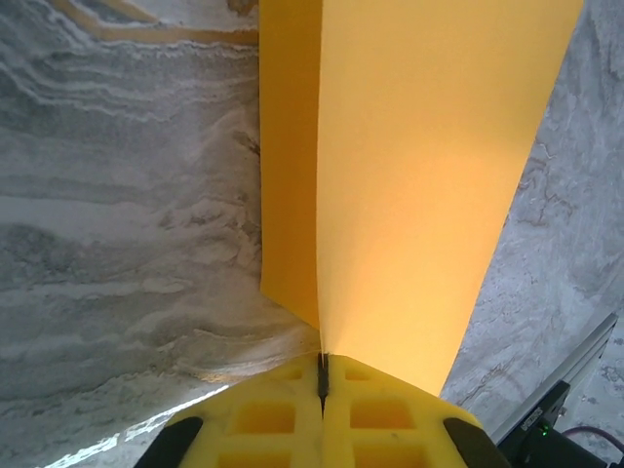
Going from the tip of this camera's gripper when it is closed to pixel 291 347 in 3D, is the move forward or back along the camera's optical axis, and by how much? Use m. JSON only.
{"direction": "forward", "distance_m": 0.018}

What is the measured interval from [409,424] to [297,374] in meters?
0.024

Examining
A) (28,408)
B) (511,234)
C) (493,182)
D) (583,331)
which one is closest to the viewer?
(28,408)

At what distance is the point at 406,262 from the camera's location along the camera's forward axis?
0.412ft

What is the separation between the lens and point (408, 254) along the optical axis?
0.125m

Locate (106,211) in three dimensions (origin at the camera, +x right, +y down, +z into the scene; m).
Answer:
(-0.037, -0.004, 0.067)

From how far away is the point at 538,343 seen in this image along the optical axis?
30.5 centimetres

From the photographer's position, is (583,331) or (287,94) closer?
(287,94)

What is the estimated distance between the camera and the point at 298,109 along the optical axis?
0.078m

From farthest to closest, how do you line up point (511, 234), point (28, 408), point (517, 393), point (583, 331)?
point (583, 331) → point (517, 393) → point (511, 234) → point (28, 408)

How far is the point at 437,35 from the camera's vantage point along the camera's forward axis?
100mm

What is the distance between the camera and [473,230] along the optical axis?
15.5cm

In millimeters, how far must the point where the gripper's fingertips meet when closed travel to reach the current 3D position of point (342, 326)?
20

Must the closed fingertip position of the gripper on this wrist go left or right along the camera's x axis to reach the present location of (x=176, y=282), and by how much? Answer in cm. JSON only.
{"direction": "left", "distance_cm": 3.1}

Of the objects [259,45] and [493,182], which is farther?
[493,182]

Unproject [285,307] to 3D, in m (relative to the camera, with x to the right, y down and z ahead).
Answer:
(-0.008, 0.018, 0.095)

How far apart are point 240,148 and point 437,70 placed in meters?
0.062

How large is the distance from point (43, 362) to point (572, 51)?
213 millimetres

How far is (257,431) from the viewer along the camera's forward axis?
0.070m

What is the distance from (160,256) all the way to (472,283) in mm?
140

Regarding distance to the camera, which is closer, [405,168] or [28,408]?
[28,408]

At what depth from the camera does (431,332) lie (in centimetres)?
15.9

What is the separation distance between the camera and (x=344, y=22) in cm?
7.6

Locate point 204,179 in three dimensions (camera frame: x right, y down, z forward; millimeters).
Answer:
(-22, -11, 76)

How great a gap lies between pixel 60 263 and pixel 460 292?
149mm

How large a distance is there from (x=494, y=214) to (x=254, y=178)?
0.120 m

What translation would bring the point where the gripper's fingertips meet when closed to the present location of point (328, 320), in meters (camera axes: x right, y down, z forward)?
(0.002, -0.012, 0.009)
